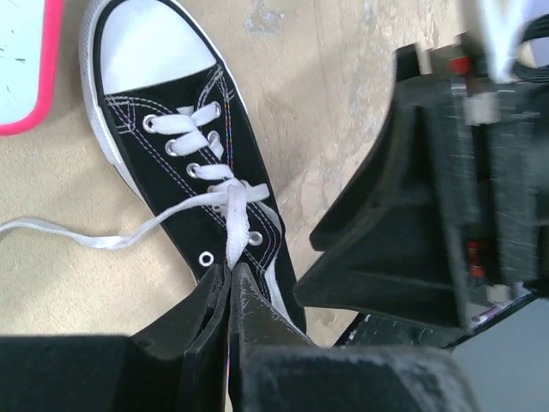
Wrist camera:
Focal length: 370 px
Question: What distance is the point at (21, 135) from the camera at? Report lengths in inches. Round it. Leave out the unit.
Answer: 7

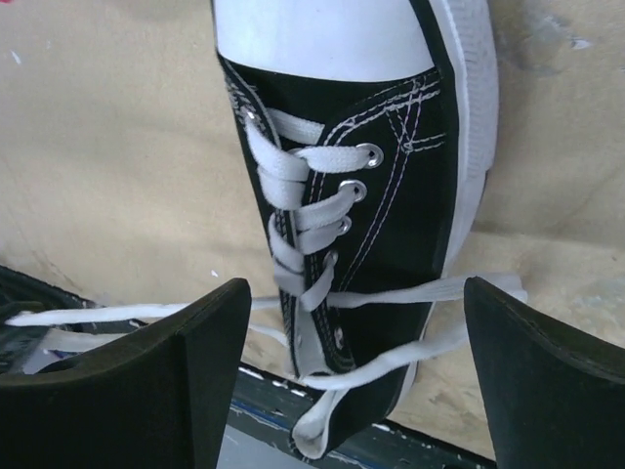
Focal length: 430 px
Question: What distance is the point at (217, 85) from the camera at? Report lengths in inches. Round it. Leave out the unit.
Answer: 8

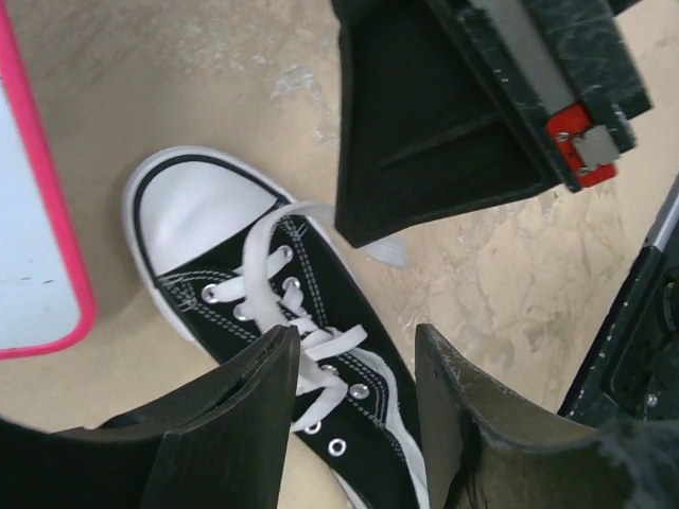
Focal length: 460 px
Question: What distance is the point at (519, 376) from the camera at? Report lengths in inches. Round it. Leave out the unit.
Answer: 12

